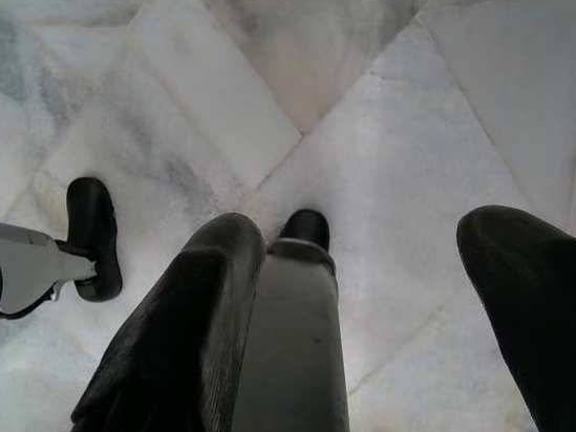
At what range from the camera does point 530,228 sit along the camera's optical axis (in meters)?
0.083

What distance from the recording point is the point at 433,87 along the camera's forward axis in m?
0.581

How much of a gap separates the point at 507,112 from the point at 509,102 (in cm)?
1.4

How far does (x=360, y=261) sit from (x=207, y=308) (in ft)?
1.898

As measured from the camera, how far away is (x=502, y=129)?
22.85 inches

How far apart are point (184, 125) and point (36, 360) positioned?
1.495ft

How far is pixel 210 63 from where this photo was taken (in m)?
0.607

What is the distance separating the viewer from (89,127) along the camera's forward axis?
637mm

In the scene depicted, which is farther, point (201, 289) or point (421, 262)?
point (421, 262)

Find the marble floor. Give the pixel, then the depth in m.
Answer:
(410, 147), 0.595 m

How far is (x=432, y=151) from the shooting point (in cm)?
59.3

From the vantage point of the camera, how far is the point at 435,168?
1.956 feet

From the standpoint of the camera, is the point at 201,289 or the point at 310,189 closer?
the point at 201,289

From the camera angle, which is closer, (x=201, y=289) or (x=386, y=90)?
(x=201, y=289)

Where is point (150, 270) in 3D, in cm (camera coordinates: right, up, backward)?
(-21.1, -8.3, -65.9)

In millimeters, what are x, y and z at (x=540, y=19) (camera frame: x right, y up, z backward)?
(338, 263, -556)

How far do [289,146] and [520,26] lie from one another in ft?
1.152

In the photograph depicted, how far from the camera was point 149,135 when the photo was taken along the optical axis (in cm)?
63.0
